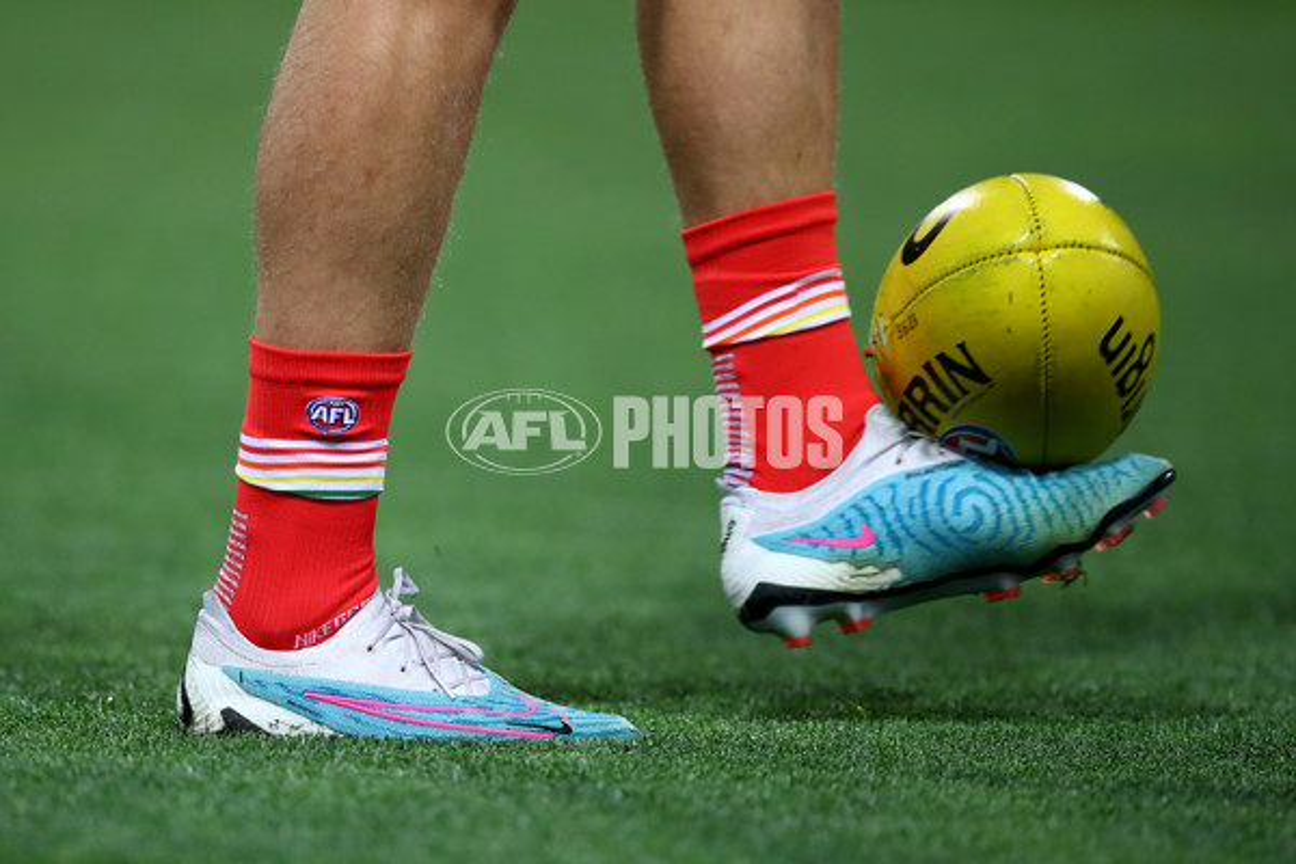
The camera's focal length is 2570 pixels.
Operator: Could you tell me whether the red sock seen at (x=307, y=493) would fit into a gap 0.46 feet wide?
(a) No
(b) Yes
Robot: (b) Yes
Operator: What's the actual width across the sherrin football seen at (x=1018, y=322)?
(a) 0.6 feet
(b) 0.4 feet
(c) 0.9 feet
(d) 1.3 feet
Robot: (a) 0.6 feet
